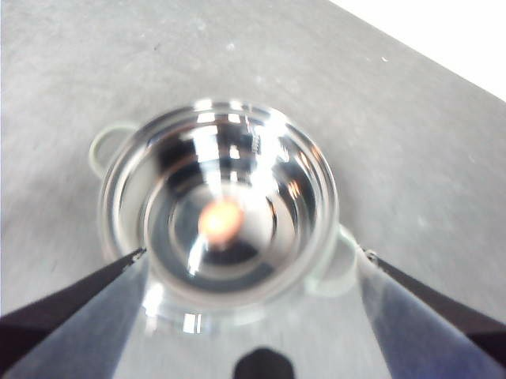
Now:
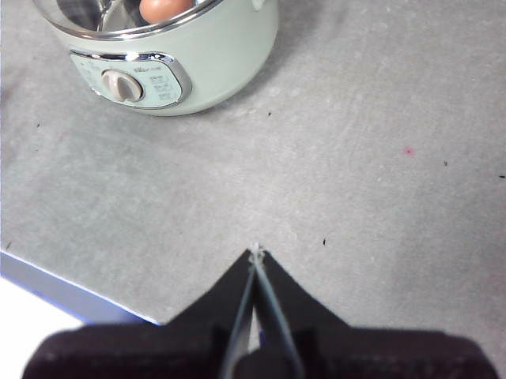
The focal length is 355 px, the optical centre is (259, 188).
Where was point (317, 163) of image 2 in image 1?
out of view
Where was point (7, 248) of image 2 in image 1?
out of view
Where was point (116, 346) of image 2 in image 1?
on the gripper
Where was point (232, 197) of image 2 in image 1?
out of view
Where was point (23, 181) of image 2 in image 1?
hidden
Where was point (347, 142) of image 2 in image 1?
out of view
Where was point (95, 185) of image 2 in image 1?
hidden
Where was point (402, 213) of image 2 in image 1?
out of view
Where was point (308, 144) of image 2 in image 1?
out of view
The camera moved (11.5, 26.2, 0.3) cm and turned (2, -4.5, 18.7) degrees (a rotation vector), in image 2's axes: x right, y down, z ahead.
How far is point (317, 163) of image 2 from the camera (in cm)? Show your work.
Match in image 1: out of view, so can't triangulate
Depth by eye ≈ 38.3 cm
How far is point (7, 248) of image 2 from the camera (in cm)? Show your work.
Match in image 1: out of view, so can't triangulate
Depth by eye ≈ 39.4 cm
